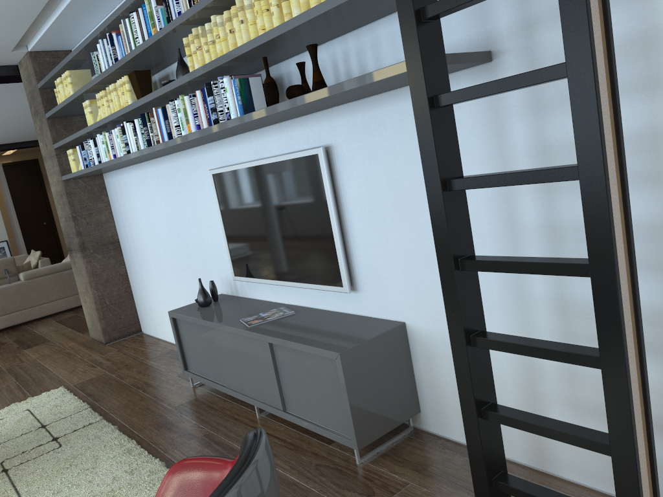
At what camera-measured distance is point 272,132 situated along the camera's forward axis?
3.44 meters

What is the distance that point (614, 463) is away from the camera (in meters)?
1.62

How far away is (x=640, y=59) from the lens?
5.91ft

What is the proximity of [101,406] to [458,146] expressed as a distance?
11.6 feet

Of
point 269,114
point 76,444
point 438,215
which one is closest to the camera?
point 438,215

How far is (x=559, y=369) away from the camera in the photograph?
90.9 inches

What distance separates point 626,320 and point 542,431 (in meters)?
0.49

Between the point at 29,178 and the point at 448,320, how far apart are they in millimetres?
15799

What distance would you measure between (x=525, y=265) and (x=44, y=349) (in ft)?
19.8

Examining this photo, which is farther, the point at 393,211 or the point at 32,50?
the point at 32,50

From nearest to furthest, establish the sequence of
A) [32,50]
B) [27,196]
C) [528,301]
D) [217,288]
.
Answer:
[528,301]
[217,288]
[32,50]
[27,196]

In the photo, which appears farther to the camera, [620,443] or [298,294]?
[298,294]

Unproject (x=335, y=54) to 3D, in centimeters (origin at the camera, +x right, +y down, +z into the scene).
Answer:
(2, -96, 285)

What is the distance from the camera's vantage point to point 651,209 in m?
1.89

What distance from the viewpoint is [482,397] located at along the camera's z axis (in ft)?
6.56

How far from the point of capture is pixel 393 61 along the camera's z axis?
2.57 meters

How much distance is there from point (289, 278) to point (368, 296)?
65 cm

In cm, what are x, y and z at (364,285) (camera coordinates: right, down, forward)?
(18, 20, 312)

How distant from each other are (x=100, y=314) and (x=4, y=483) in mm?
2789

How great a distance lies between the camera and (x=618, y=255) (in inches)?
59.4

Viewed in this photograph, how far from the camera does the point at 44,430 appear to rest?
157 inches

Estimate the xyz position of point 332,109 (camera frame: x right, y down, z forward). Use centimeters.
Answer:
(1, -72, 297)

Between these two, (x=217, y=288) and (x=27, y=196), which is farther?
(x=27, y=196)
